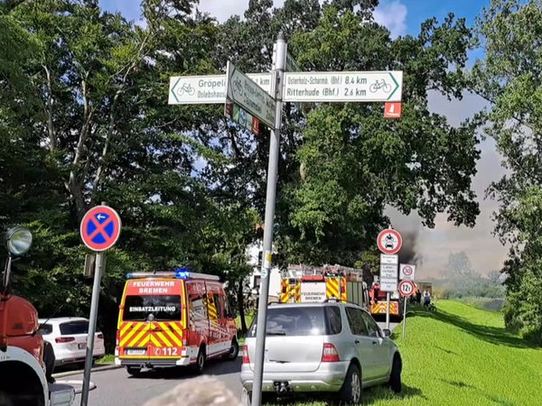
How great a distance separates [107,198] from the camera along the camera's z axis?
85.5 feet

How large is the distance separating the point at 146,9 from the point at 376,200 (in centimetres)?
1543

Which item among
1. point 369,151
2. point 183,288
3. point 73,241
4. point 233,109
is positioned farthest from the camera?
point 369,151

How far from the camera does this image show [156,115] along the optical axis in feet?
90.3

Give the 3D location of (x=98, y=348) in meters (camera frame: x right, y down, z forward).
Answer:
(-5.16, 4.38, 19.38)

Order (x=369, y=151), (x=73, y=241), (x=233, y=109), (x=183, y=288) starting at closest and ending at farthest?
(x=233, y=109)
(x=183, y=288)
(x=73, y=241)
(x=369, y=151)

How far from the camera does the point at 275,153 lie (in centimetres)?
635

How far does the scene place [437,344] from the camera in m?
21.9

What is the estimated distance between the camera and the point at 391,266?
15647 millimetres

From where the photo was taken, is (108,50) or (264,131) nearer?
(108,50)

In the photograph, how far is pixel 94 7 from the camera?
2737 cm

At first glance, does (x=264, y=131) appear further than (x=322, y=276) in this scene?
Yes

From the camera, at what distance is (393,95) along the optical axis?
6.08 meters

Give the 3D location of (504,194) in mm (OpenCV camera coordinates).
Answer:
(13379, -491, 36076)

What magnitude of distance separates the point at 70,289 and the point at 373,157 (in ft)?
54.1

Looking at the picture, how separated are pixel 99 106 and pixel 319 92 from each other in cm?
2328

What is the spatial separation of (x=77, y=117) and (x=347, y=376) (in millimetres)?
22132

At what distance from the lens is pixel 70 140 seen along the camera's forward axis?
2947 cm

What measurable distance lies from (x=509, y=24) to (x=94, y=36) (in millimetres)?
20628

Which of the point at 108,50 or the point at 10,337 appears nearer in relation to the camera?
the point at 10,337

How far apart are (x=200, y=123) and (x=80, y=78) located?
20.8 feet

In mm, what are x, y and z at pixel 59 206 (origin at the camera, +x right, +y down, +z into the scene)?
(-8141, 122, 24878)

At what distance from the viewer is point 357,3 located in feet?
123
